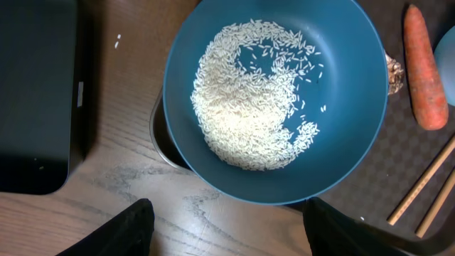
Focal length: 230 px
Question: camera frame (x forward, y left, z up): where is the orange carrot relative to the fingertip point, in cm?
Answer: (15.0, -21.6, 5.7)

